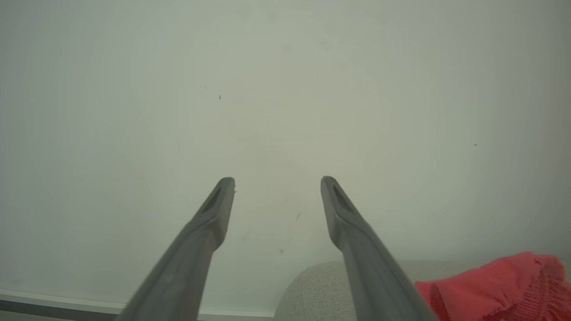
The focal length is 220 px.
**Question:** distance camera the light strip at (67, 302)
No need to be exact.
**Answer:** Around 50 cm.

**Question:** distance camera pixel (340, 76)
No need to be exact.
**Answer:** Around 43 cm.

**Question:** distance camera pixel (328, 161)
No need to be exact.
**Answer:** Around 47 cm.

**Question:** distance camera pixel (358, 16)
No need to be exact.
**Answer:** Around 40 cm.

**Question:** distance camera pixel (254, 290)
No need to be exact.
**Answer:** Around 54 cm.

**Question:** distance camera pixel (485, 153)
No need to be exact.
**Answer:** Around 48 cm.

